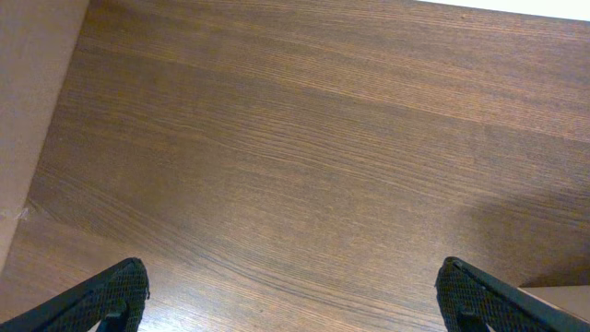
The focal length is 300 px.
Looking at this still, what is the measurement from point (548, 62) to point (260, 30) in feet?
1.234

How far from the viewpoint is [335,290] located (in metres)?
0.375

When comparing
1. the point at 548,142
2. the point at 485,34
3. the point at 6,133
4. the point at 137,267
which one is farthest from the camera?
the point at 6,133

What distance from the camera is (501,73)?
1.222 feet

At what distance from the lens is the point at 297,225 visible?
39.2cm

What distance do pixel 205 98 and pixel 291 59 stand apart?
0.137 metres

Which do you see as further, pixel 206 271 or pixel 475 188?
pixel 206 271

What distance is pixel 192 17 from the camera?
45.4 cm

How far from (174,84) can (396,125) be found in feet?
1.067

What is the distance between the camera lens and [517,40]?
1.227 feet

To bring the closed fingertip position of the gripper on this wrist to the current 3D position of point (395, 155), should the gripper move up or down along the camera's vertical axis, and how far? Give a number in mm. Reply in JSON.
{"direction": "up", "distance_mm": 48}

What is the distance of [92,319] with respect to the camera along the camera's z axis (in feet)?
0.231

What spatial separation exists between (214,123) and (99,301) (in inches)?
14.77

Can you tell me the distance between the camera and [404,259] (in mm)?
366

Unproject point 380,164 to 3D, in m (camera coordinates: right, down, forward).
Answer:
(0.107, -0.003, 0.384)

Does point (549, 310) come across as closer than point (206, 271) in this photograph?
Yes

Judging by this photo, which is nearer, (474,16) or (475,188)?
(475,188)

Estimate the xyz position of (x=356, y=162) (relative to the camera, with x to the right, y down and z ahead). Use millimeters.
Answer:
(77, -5, 389)

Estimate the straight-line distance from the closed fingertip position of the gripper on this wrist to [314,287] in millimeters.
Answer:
309

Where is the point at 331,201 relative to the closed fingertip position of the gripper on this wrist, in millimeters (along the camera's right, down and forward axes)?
(46, 11, 293)

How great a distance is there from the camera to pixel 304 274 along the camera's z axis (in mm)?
383

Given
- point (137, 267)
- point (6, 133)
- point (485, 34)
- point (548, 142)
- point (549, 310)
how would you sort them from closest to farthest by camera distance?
point (549, 310), point (137, 267), point (548, 142), point (485, 34), point (6, 133)

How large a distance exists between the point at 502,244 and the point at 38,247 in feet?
2.123

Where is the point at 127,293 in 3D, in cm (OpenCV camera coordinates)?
(-4.8, 3.6, 8.4)

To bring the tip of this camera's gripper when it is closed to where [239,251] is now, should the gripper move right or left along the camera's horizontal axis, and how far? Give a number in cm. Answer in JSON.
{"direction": "left", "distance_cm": 7.6}

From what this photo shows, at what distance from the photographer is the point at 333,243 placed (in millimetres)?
382

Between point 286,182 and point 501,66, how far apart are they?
1.019 ft
